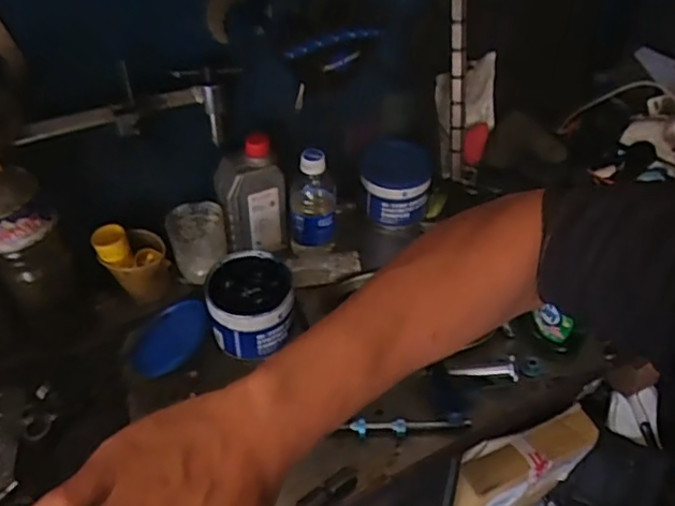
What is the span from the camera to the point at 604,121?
1.004m

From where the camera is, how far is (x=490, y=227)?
1.290ft

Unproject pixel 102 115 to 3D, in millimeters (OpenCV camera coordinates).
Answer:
(-252, -148, 669)

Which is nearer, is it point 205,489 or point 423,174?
point 205,489

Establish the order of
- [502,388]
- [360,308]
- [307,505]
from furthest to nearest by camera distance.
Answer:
[502,388]
[307,505]
[360,308]

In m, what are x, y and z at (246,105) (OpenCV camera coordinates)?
(-0.110, -0.179, 0.756)

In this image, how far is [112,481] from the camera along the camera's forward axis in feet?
0.992

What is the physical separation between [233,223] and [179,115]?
6.02 inches

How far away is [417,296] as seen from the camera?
0.380 m

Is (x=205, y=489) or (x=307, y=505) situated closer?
(x=205, y=489)

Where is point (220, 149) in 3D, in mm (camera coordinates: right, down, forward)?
(-145, -129, 776)

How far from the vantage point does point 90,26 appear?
644mm

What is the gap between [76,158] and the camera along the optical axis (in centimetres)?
68.8

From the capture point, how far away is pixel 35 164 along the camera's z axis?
26.68 inches

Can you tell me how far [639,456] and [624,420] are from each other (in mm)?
74

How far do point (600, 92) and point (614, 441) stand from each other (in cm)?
65.6

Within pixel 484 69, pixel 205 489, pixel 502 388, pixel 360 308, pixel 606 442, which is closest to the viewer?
pixel 205 489

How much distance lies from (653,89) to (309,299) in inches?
25.79

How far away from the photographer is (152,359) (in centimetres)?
71.2

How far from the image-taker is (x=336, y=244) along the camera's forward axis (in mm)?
924

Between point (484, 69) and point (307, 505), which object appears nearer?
point (307, 505)

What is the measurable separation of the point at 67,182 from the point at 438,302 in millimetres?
499

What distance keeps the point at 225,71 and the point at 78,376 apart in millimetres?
390
